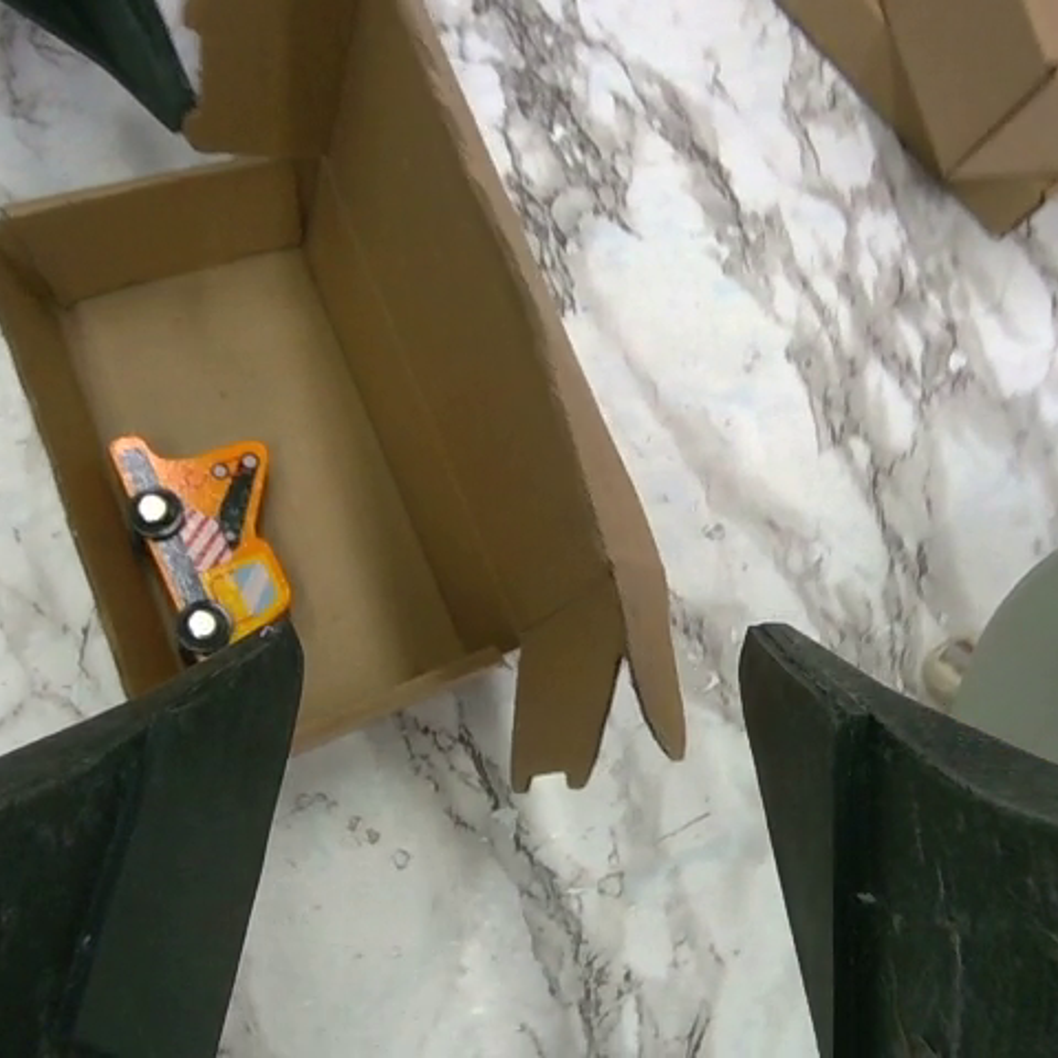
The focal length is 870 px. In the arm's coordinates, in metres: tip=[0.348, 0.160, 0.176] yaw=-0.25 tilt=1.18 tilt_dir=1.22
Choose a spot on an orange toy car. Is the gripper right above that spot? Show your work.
Orange toy car: at (195, 505)
Going straight down, the gripper lands at: (416, 715)
Error right in the image ~ -0.075 m
Error up in the image ~ 0.063 m
Image right, in the arm's axes = (cos(yaw), sin(yaw)) = (cos(-0.25), sin(-0.25)) = (0.969, -0.247)
Image up, in the arm's axes = (-sin(yaw), cos(yaw)) = (0.247, 0.969)
Move = error right * image right + error up * image up = -0.075 * (0.969, -0.247) + 0.063 * (0.247, 0.969) = (-0.057, 0.080) m
New position = tip + move = (0.348, 0.160) + (-0.057, 0.080) = (0.291, 0.240) m
Length of the move = sqrt((-0.057)**2 + 0.080**2) = 0.098 m
Lined up (within 0.02 m)? 0.098 >= 0.02, so no
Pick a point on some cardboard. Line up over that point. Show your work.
Cardboard: at (999, 210)
Going straight down, the gripper lands at: (416, 715)
Error right in the image ~ 0.260 m
Error up in the image ~ 0.234 m
Image right, in the arm's axes = (cos(yaw), sin(yaw)) = (cos(-0.25), sin(-0.25)) = (0.969, -0.247)
Image up, in the arm's axes = (-sin(yaw), cos(yaw)) = (0.247, 0.969)
Move = error right * image right + error up * image up = 0.260 * (0.969, -0.247) + 0.234 * (0.247, 0.969) = (0.310, 0.163) m
New position = tip + move = (0.348, 0.160) + (0.310, 0.163) = (0.658, 0.323) m
Length of the move = sqrt(0.310**2 + 0.163**2) = 0.350 m
Already lined up (within 0.02 m)? 0.350 >= 0.02, so no
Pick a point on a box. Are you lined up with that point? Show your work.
Box: at (327, 298)
Going straight down, the gripper lands at: (416, 715)
Error right in the image ~ -0.040 m
Error up in the image ~ 0.149 m
Image right, in the arm's axes = (cos(yaw), sin(yaw)) = (cos(-0.25), sin(-0.25)) = (0.969, -0.247)
Image up, in the arm's axes = (-sin(yaw), cos(yaw)) = (0.247, 0.969)
Move = error right * image right + error up * image up = -0.040 * (0.969, -0.247) + 0.149 * (0.247, 0.969) = (-0.002, 0.154) m
New position = tip + move = (0.348, 0.160) + (-0.002, 0.154) = (0.346, 0.314) m
Length of the move = sqrt((-0.002)**2 + 0.154**2) = 0.154 m
Lined up (within 0.02 m)? 0.154 >= 0.02, so no
